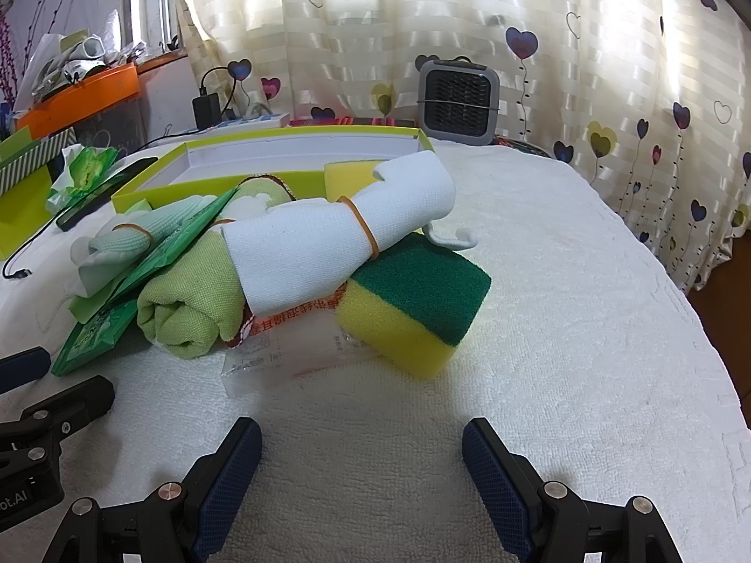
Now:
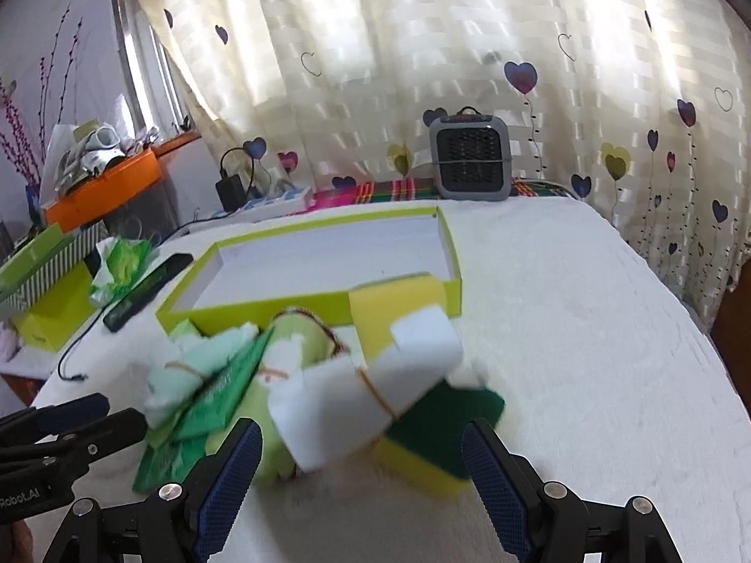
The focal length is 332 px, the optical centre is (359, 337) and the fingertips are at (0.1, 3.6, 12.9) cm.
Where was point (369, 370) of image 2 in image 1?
[350, 197]
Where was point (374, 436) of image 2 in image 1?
[348, 272]
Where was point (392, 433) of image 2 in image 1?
[366, 279]
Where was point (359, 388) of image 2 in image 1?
[338, 208]
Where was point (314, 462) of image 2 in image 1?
[272, 293]
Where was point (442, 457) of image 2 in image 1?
[423, 313]
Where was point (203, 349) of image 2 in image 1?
[156, 214]
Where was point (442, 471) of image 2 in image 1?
[423, 329]
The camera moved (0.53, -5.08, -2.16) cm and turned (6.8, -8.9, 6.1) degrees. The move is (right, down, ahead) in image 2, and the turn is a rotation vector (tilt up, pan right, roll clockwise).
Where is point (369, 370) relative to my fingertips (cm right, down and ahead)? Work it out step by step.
Same point in image 1: (350, 197)
Lens distortion: small
Without the rotation = (350, 197) rotated by (-6.8, 8.9, -6.1) degrees = (389, 240)
Parallax in y = 240 − 370 = -130 px
Pixels from centre = 240 − 337 = -97 px
Depth = (focal length × move down − pixels from centre × move ahead) ÷ parallax = (332 × (-5.08) − (-97) × (-2.16)) ÷ (-130) = (-1686.56 − 209.52) ÷ (-130) = -1896.08 ÷ (-130) = 14.6 cm
Right of the camera = (x − centre x) × depth ÷ focal length = (369 − 359) × 14.6 ÷ 332 = 0.4 cm
Down from the camera = (y − centre y) × depth ÷ focal length = (370 − 337) × 14.6 ÷ 332 = 1.5 cm
Offset = (right, down, depth) − fingertips = (0.4, 1.5, 14.6) − (0.1, 3.6, 12.9) = (0.3, -2.1, 1.7) cm
Is that point where the fingertips would close? no
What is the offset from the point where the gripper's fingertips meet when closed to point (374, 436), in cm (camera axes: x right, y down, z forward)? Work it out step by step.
Same point in image 1: (348, 272)
Lens distortion: small
Without the rotation = (348, 272) rotated by (-6.8, 8.9, -6.1) degrees = (395, 311)
Parallax in y = 311 − 436 = -125 px
Pixels from centre = 311 − 337 = -26 px
Depth = (focal length × move down − pixels from centre × move ahead) ÷ parallax = (332 × (-5.08) − (-26) × (-2.16)) ÷ (-125) = (-1686.56 − 56.16) ÷ (-125) = -1742.72 ÷ (-125) = 13.9 cm
Right of the camera = (x − centre x) × depth ÷ focal length = (374 − 359) × 13.9 ÷ 332 = 0.6 cm
Down from the camera = (y − centre y) × depth ÷ focal length = (436 − 337) × 13.9 ÷ 332 = 4.1 cm
Offset = (right, down, depth) − fingertips = (0.6, 4.1, 13.9) − (0.1, 3.6, 12.9) = (0.5, 0.5, 1.0) cm
Is that point where the fingertips would close? maybe
